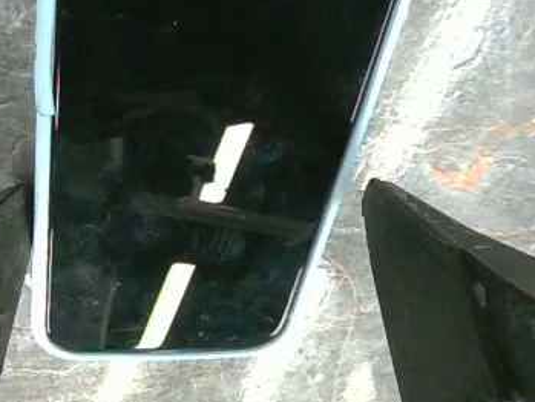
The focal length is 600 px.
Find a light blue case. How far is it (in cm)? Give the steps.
Pixel: (227, 49)
Opposite edges: (35, 50), (386, 66)
Apparent size = √((386 - 35)² + (66 - 50)²) = 351 px
Actual size ≈ 7.8 cm
Depth = focal length · actual size / apparent size = 600 · 7.8 / 351 = 13.3 cm
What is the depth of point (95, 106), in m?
0.13
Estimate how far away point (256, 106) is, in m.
0.14
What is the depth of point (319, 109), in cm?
14.1
